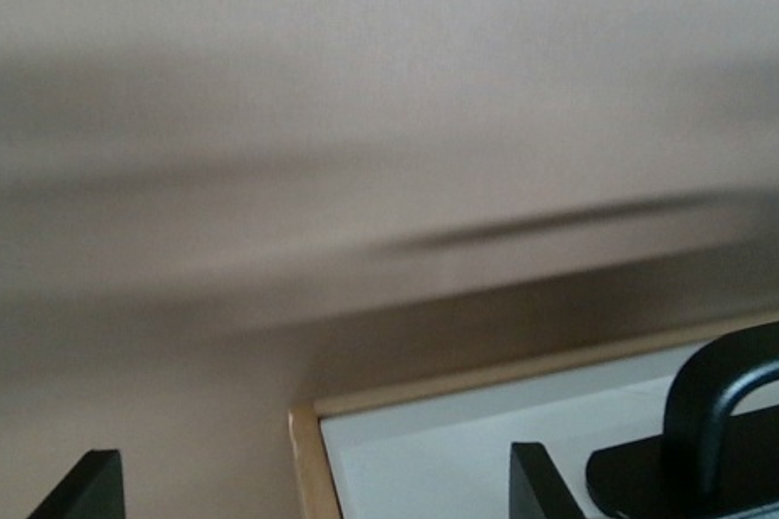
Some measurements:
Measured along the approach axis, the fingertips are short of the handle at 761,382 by 5 cm.
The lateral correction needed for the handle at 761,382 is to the right.
